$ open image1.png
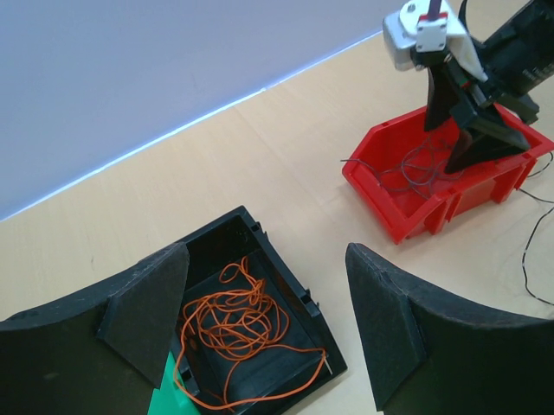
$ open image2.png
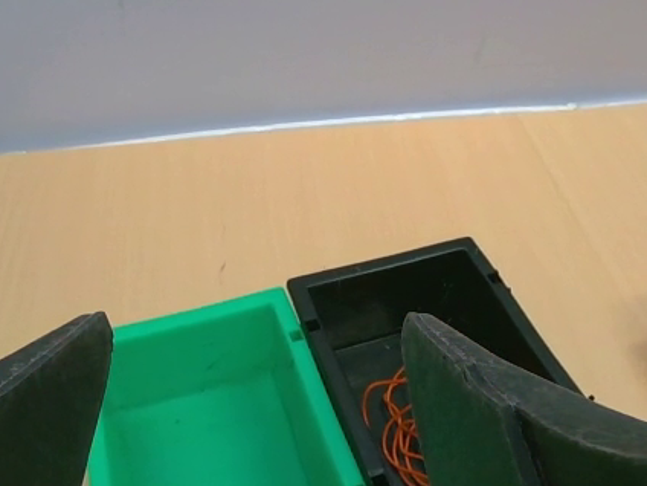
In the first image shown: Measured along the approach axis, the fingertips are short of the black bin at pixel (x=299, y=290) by 4.8 cm.
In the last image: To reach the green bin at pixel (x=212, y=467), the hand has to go left.
